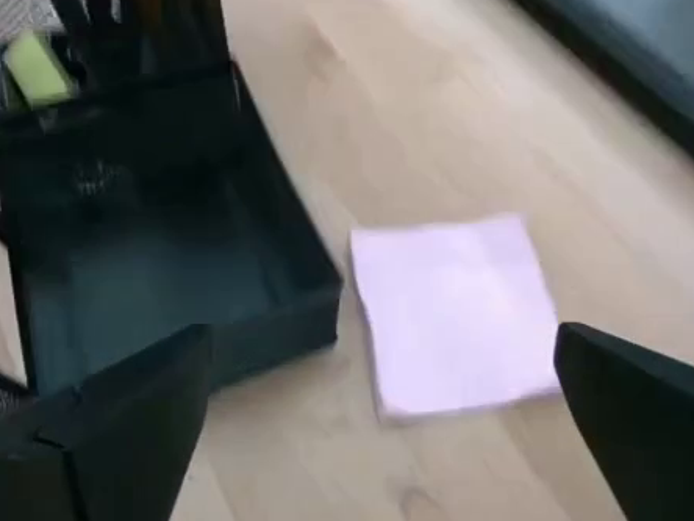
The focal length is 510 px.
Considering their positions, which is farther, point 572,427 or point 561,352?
point 572,427

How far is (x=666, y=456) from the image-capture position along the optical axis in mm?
77

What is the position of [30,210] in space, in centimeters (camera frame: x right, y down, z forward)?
(-12.7, -2.0, 19.8)

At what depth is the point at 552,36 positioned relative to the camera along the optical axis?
0.973 ft

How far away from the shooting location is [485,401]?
18.9cm

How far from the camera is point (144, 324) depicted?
18.9cm

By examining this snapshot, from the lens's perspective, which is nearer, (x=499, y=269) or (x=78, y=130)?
(x=78, y=130)

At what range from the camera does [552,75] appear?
0.280 meters

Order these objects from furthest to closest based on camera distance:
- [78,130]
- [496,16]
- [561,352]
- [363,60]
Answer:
[496,16], [363,60], [78,130], [561,352]

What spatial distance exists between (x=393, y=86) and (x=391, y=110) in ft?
0.057

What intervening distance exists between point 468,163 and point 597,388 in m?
0.168

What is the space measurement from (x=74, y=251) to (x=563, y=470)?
20.3cm

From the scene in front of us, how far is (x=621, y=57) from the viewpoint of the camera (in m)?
0.277

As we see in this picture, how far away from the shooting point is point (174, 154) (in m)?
0.209

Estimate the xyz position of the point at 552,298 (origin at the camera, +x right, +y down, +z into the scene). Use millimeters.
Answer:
(85, 16, 212)

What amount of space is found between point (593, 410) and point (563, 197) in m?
0.166

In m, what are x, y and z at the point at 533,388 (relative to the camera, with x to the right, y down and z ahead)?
(0.070, 0.048, 0.193)

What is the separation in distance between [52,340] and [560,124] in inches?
9.96

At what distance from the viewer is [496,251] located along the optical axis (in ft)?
0.728

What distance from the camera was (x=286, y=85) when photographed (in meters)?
0.262

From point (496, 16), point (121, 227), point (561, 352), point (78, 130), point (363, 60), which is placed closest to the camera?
point (561, 352)

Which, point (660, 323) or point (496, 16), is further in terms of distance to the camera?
point (496, 16)

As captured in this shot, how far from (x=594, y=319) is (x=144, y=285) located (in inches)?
7.16
